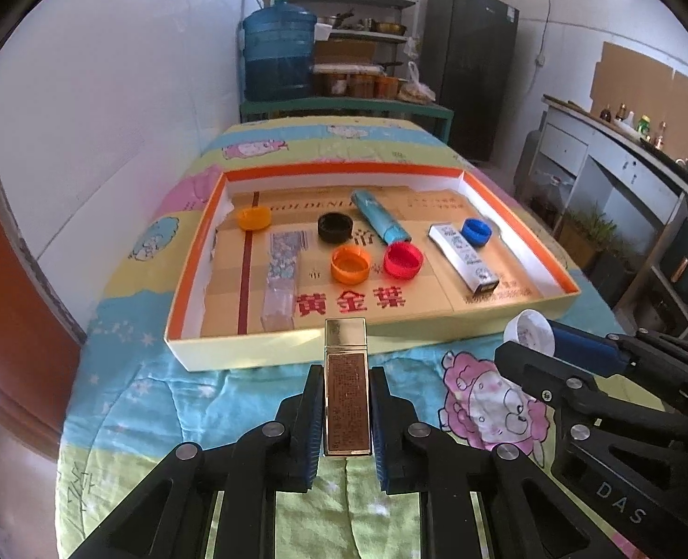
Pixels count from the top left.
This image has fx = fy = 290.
Check: the cartoon quilt at [178, 414] nearer than 10 inches to camera? Answer: yes
If I'm looking through this camera, how far away is the orange-rimmed cardboard tray at [271, 349]? Answer: 5.8 inches
Which has the larger depth value, the spot at [462, 410] or the teal lighter at [380, 216]? Answer: the teal lighter at [380, 216]
Judging from the image, how far is the orange-rimmed cardboard tray at [271, 349] from the white printed lighter at [464, 258]? Answer: 6.7 inches
